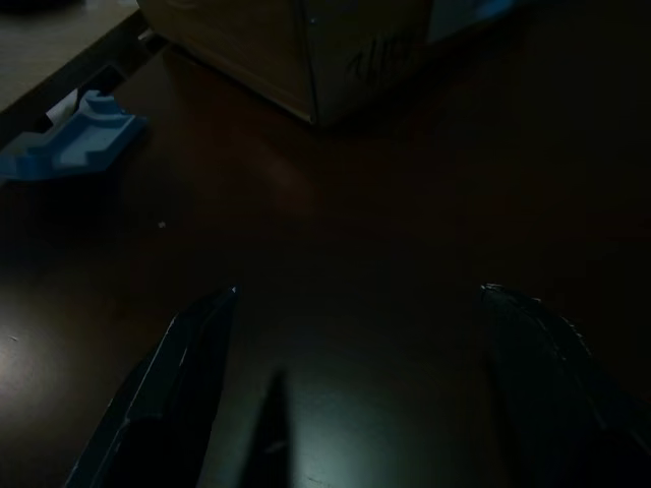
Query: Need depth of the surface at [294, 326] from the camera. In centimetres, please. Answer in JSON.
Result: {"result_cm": 14.2}
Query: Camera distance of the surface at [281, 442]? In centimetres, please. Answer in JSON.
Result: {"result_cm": 11.9}
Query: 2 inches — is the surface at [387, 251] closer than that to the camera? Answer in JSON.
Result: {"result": false}
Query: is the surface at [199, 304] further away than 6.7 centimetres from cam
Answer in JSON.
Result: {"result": true}
